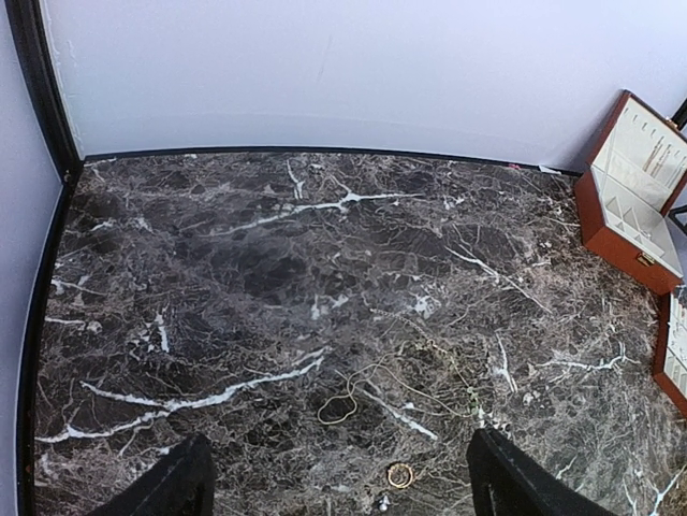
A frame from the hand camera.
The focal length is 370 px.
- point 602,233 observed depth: 0.48 metres.
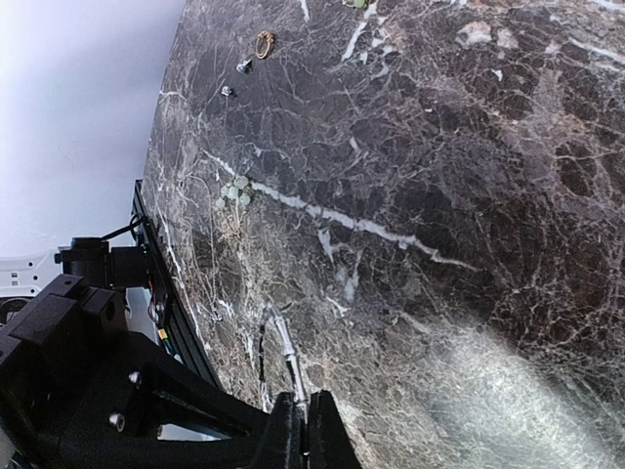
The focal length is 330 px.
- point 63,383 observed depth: 0.09 metres.
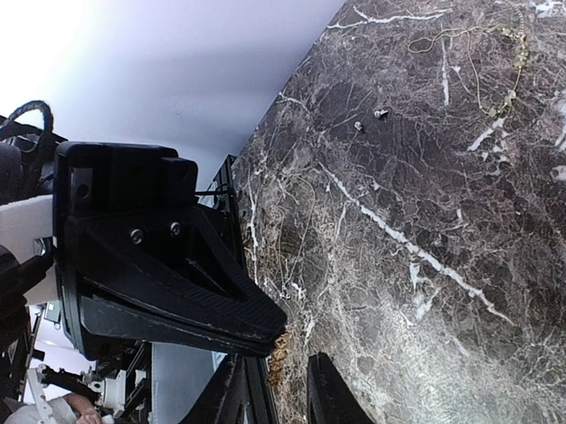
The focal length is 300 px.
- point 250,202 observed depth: 0.50 metres.
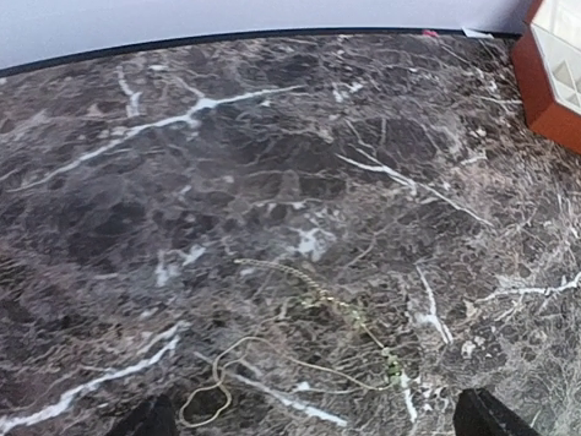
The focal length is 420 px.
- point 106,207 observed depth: 0.31 metres.
